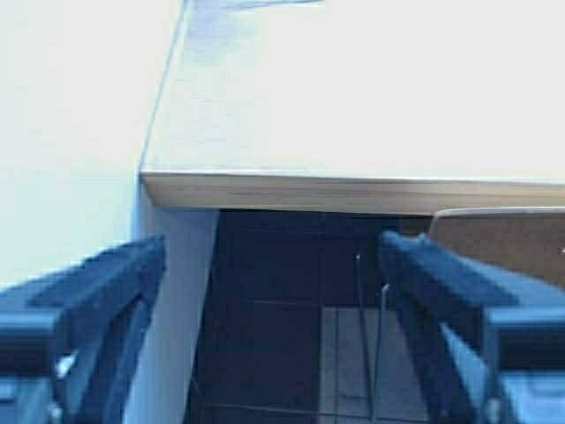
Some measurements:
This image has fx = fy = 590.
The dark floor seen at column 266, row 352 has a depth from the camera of 140 cm.
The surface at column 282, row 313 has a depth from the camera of 146 cm.
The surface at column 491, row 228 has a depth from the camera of 68 cm.
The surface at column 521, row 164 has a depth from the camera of 84 cm.
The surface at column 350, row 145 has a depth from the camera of 87 cm.
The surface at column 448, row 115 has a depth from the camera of 89 cm.
